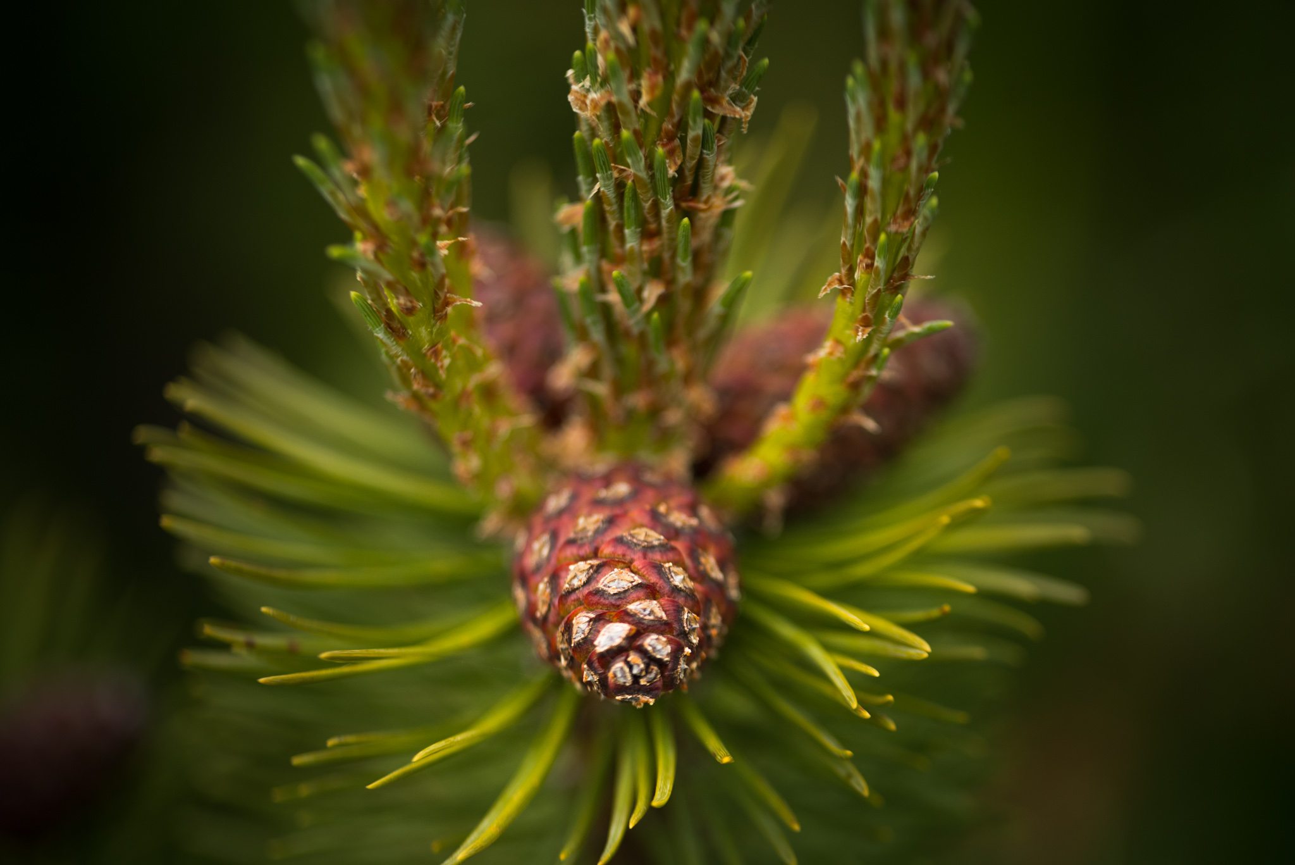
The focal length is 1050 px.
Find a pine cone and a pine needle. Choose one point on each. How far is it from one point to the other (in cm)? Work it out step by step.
Pine cone: pixel (847, 443), depth ~ 12.8 cm
Pine needle: pixel (367, 574), depth ~ 11.7 cm
Gap across the image ~ 5.8 cm
Depth gap = 12.8 - 11.7 = 1.1 cm
Distance = sqrt(gap across the image**2 + depth gap**2) = sqrt(5.8**2 + 1.1**2) = 5.9 cm
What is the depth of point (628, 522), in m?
0.107
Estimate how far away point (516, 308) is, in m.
0.135
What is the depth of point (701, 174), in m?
0.101
